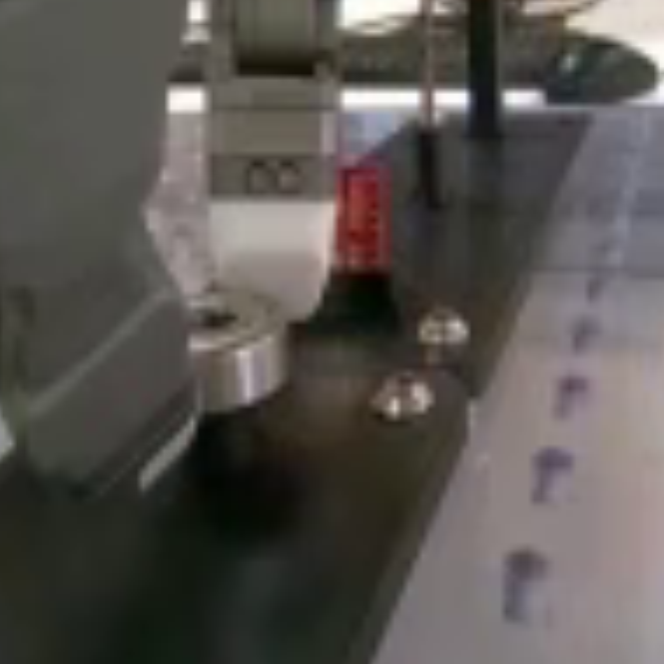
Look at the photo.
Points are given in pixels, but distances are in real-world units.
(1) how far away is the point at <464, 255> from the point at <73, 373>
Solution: 13.6 cm
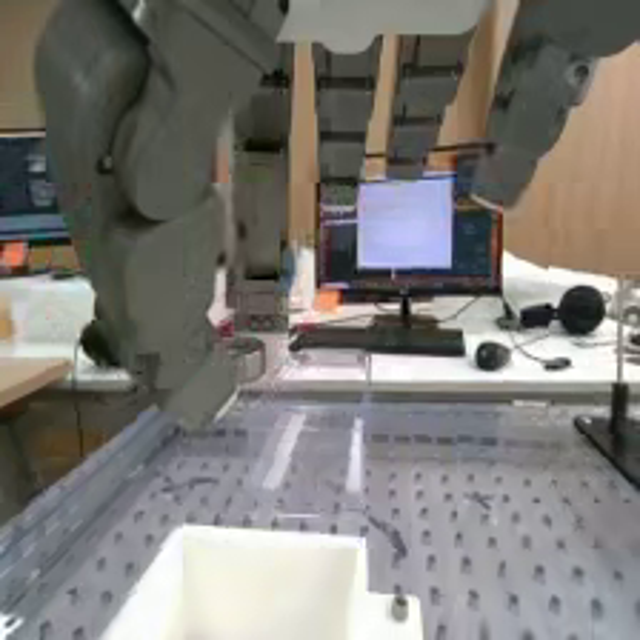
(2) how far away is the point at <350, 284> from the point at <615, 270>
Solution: 211.4 cm
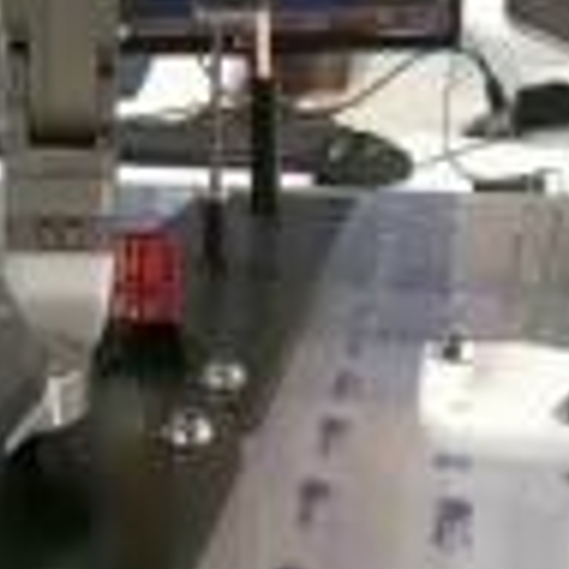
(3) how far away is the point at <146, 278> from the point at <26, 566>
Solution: 8.3 cm
